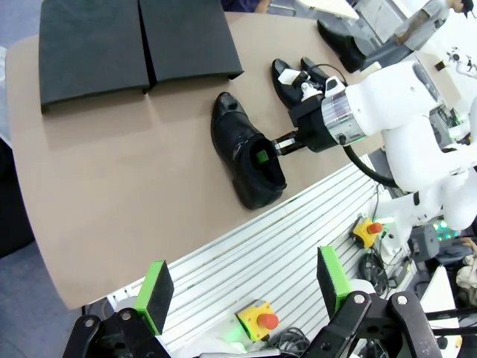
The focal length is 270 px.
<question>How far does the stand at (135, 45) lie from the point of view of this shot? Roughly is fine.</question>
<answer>Approximately 18 in</answer>
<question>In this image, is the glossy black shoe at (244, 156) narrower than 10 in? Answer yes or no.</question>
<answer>Yes</answer>
